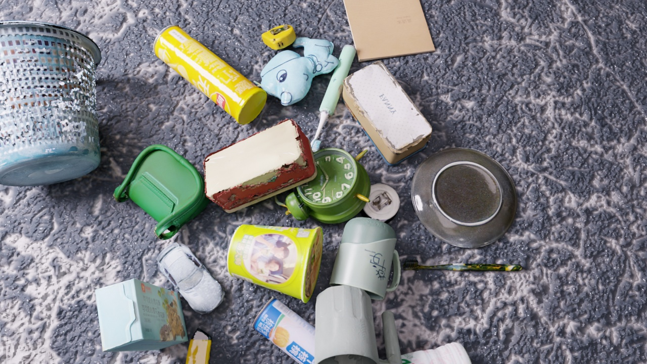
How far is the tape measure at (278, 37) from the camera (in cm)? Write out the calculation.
Edge pixels: (264, 43), (293, 28)
Real size parallel to the image plane ≈ 6.0 cm
Apparent size = √((293 − 264)² + (43 − 28)²) = 33 px
Focal length ≈ 460 px
Depth = focal length × real size / apparent size = 460 × 6.0 / 33 = 83.6 cm
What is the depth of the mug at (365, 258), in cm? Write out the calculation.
Edge pixels: (390, 226), (370, 297)
Real size parallel to the image plane ≈ 11.2 cm
Apparent size = √((390 − 370)² + (297 − 226)²) = 74 px
Depth = focal length × real size / apparent size = 460 × 11.2 / 74 = 69.6 cm
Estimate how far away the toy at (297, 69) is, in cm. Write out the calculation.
Edge pixels: (270, 95), (327, 40)
Real size parallel to the image plane ≈ 14.3 cm
Apparent size = √((327 − 270)² + (95 − 40)²) = 79 px
Depth = focal length × real size / apparent size = 460 × 14.3 / 79 = 83.3 cm
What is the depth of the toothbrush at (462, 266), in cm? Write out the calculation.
Edge pixels: (403, 264), (522, 267)
Real size parallel to the image plane ≈ 18.6 cm
Apparent size = √((522 − 403)² + (267 − 264)²) = 119 px
Depth = focal length × real size / apparent size = 460 × 18.6 / 119 = 71.9 cm
